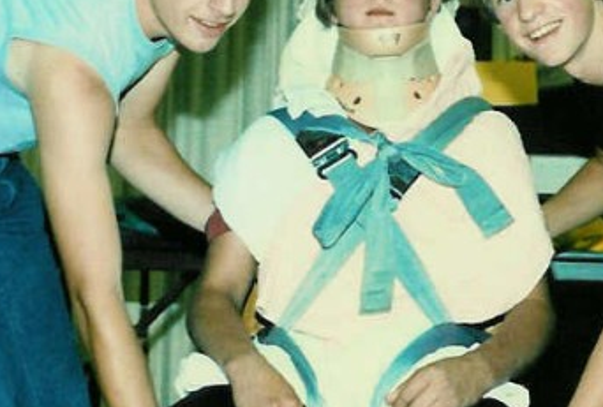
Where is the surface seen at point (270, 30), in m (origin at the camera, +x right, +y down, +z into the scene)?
(-0.12, -0.66, 4.88)

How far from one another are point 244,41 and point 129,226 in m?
1.93

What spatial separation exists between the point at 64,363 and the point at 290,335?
460 mm

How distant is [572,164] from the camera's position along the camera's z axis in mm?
3752

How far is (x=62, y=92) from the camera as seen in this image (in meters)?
1.91

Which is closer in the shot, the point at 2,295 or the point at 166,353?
the point at 2,295

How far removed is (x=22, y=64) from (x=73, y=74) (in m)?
0.14

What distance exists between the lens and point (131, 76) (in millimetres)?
2093

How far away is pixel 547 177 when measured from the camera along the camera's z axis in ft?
12.3

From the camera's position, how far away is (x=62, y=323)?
7.59 ft

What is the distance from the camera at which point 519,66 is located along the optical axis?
11.5 feet

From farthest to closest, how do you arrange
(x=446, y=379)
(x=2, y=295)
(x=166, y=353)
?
(x=166, y=353), (x=2, y=295), (x=446, y=379)

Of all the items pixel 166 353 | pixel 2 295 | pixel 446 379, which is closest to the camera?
pixel 446 379

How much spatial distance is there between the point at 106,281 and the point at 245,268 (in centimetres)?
31

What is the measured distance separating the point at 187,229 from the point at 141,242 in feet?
0.37

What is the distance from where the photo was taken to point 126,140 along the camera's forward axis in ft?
7.85

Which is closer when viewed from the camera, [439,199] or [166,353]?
[439,199]

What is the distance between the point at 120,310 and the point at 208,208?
0.48 m

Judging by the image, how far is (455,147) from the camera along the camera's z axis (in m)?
2.13

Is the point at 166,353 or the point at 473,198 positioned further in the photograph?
the point at 166,353

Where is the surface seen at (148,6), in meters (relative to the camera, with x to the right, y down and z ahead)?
(-0.25, -0.32, 2.06)

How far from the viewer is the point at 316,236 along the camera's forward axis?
2.08 m

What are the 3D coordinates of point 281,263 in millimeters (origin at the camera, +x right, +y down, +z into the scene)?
(-33, 98, 2109)
